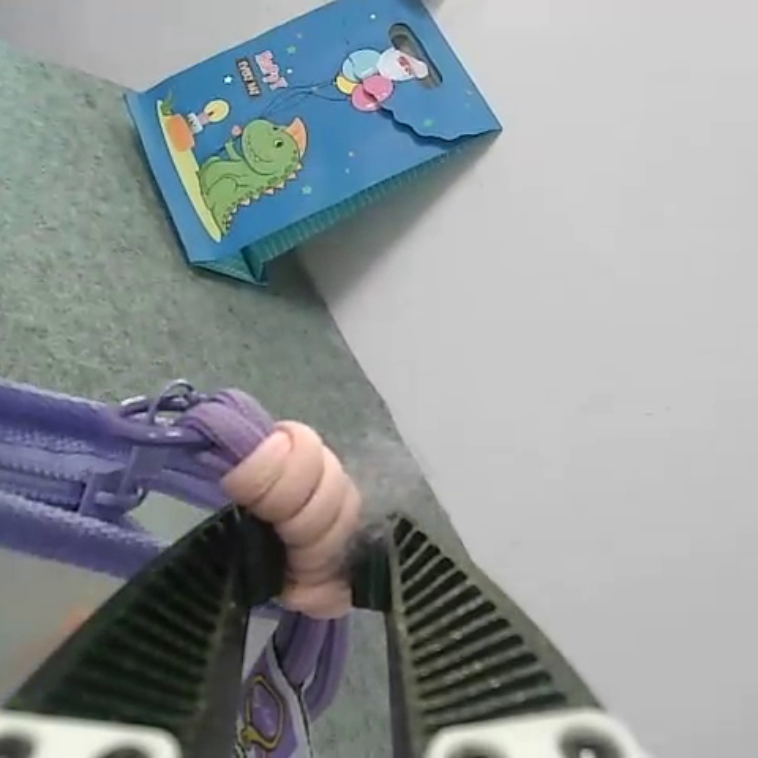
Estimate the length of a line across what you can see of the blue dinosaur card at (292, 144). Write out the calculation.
Actual size ≈ 26.5 cm
Edge pixels: (165, 202), (462, 67)
Size in the image = √((462 − 165)² + (202 − 67)²) = 326 px
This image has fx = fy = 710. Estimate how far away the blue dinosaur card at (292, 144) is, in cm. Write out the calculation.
Distance from the camera = focal length × actual size ÷ size in the image = 710 × 26.5 ÷ 326 = 57.7 cm
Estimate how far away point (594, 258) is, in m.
0.52
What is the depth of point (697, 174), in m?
0.48
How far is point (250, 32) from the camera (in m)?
0.74
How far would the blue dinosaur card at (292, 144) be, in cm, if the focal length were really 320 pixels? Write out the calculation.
Distance from the camera = focal length × actual size ÷ size in the image = 320 × 26.5 ÷ 326 = 26.0 cm
